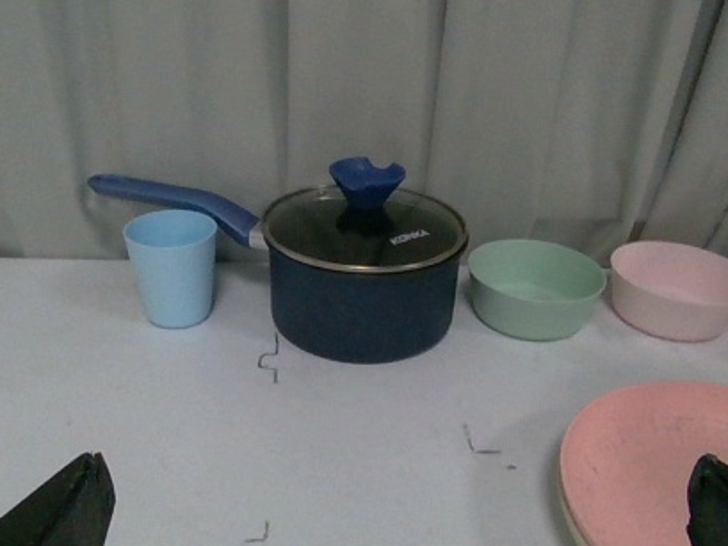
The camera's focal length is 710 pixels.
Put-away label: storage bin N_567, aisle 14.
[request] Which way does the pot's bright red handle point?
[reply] The handle is blue; it points left.
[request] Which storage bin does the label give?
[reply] The label gives storage bin N_567.
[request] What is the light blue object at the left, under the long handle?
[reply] A plastic cup.
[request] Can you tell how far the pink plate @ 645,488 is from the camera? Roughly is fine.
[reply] About 45 centimetres
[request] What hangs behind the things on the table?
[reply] A grey curtain.
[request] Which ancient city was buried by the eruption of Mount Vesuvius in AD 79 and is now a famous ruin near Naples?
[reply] Pompeii was buried by that eruption.
